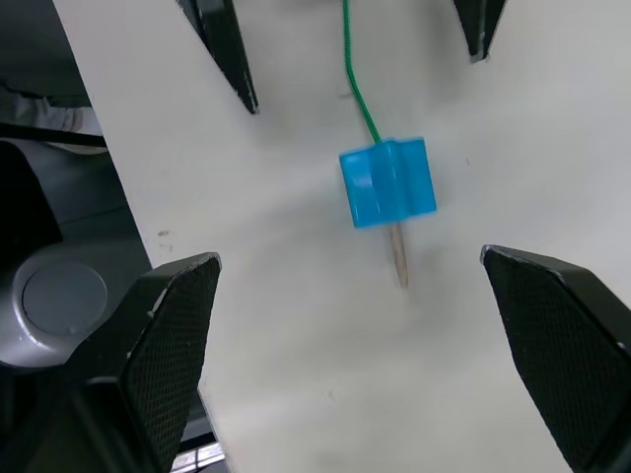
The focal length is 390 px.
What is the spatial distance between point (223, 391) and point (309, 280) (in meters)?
0.058

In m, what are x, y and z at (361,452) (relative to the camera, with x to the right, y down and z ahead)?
(0.018, 0.091, 0.158)

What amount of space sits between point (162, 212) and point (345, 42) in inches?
4.17

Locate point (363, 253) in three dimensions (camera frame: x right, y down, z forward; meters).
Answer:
(0.020, 0.009, 0.162)

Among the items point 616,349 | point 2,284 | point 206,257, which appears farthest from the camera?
point 2,284

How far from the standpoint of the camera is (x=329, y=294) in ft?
0.529

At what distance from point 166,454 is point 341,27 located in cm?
16.4

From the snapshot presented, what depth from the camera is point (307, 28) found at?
162mm

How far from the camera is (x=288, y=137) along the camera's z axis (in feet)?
0.532

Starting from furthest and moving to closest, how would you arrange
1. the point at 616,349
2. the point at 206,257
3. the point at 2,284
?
the point at 2,284
the point at 206,257
the point at 616,349

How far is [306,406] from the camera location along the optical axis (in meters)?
0.160

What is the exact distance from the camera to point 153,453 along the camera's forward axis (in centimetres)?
6.3

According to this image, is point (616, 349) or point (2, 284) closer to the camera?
point (616, 349)

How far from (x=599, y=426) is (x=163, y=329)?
0.246 feet

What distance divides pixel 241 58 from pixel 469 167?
10.3 centimetres

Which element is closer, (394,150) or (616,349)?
(616,349)

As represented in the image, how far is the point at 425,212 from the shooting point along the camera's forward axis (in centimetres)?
14.4

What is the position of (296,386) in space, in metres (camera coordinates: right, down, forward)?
(-0.009, 0.064, 0.160)

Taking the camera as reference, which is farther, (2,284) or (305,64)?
(2,284)

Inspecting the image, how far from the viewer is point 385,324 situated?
16.0 centimetres

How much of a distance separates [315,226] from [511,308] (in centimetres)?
8.8

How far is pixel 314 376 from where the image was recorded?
161mm

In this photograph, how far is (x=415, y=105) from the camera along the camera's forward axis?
0.164 metres
